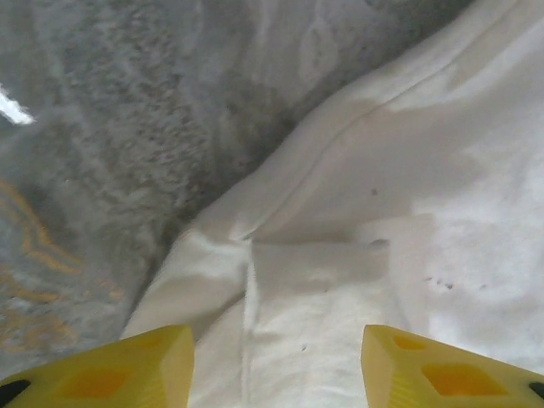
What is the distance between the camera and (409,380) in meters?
0.064

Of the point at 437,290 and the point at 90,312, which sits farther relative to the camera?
the point at 437,290

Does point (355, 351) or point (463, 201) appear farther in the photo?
point (355, 351)

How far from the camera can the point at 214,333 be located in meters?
0.121

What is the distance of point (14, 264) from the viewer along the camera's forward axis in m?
0.092

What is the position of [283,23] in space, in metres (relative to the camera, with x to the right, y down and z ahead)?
(0.003, -0.039, 0.080)

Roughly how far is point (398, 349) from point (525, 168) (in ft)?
0.271

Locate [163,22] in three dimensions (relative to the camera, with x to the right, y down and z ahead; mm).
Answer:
(-22, -36, 74)

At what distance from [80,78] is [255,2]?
3.9 cm

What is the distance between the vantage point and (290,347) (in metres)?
0.131

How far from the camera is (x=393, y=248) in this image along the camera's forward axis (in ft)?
0.402

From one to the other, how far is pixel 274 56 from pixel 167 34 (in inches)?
0.91

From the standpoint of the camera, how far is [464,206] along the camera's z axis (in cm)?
12.1

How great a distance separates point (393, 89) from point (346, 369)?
4.24 inches

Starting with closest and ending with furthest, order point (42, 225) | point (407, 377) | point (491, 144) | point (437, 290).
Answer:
point (407, 377)
point (42, 225)
point (491, 144)
point (437, 290)

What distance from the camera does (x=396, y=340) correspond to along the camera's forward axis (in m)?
0.080

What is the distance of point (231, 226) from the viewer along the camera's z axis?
0.334ft

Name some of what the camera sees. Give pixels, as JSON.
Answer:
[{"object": "white t-shirt", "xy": [344, 290]}]
